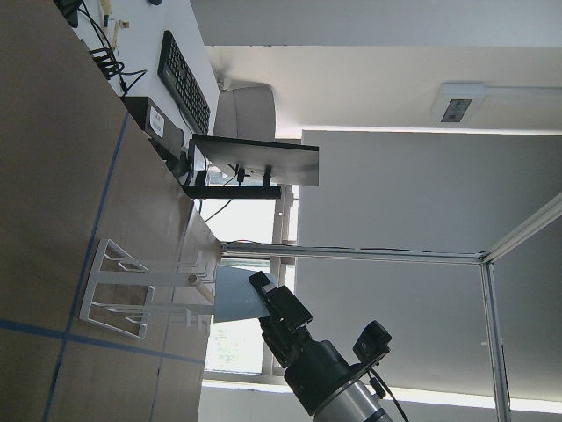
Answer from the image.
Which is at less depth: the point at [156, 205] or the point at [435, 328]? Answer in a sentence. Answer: In the comparison between the point at [156, 205] and the point at [435, 328], the closer to the camera is the point at [156, 205].
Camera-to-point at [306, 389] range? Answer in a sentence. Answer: Looking through the camera, the point at [306, 389] is about 17.9 inches away.
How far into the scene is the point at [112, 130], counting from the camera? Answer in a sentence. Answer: The point at [112, 130] is at a depth of 27.4 inches.
